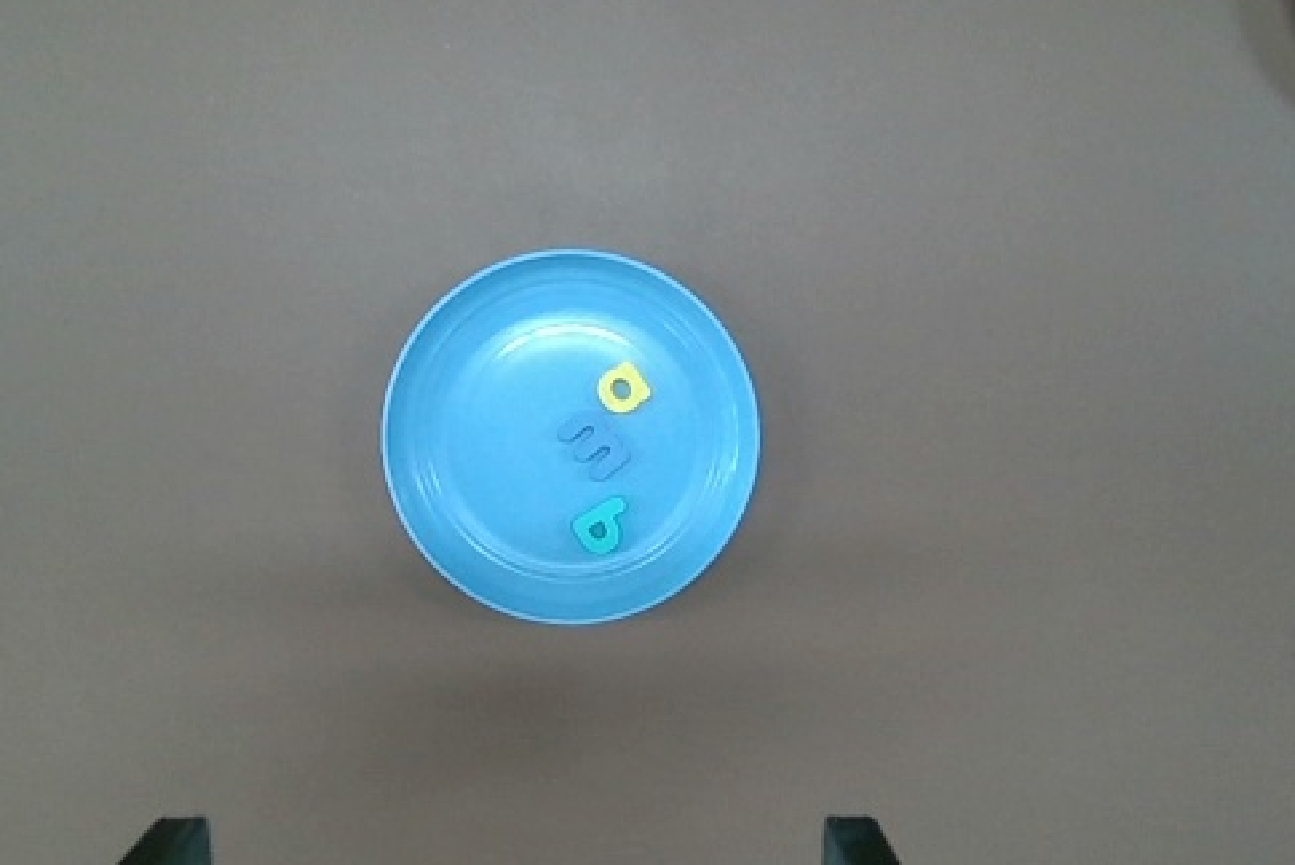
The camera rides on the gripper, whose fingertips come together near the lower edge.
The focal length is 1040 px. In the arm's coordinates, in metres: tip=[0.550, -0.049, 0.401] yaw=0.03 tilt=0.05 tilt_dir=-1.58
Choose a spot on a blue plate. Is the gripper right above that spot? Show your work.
Blue plate: pixel (568, 416)
Spot straight below the gripper: (568, 460)
Offset right in the image ≈ 0.000 m
Offset up in the image ≈ 0.024 m
Image right, in the arm's axes = (cos(yaw), sin(yaw)) = (cos(0.03), sin(0.03)) = (1.000, 0.030)
Image up, in the arm's axes = (-sin(yaw), cos(yaw)) = (-0.030, 1.000)
Move = offset right × image right + offset up × image up = 0.000 × (1.000, 0.030) + 0.024 × (-0.030, 1.000) = (-0.001, 0.024) m
Goal = tip + move = (0.550, -0.049) + (-0.001, 0.024) = (0.549, -0.025) m
Length of the move = √((-0.001)² + 0.024²) = 0.024 m
Lined up (within 0.02 m)? 0.024 ≥ 0.02, so no
